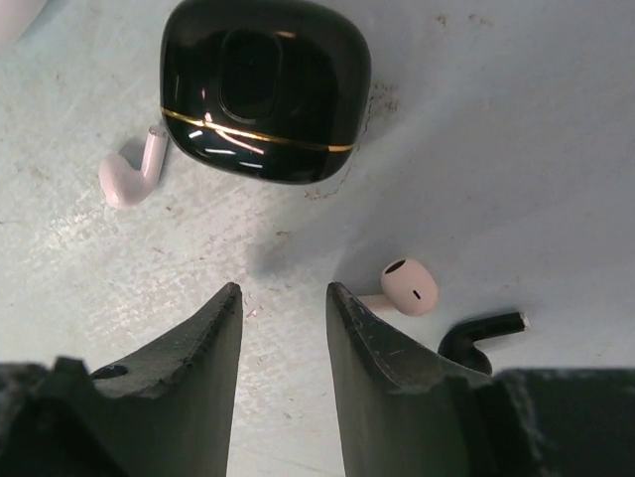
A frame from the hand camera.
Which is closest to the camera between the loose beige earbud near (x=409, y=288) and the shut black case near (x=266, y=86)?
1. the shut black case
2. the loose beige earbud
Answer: 1.
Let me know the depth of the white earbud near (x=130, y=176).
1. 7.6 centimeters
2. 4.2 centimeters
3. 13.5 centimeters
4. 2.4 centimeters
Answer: 3.
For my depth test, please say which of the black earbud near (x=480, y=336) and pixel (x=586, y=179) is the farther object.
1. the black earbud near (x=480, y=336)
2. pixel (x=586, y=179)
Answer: 1.
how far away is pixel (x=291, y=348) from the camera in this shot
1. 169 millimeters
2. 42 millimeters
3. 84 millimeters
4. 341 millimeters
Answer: 1.
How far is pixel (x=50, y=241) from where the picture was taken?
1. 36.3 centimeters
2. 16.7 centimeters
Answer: 2.
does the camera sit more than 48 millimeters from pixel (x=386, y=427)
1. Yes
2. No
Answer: 1.
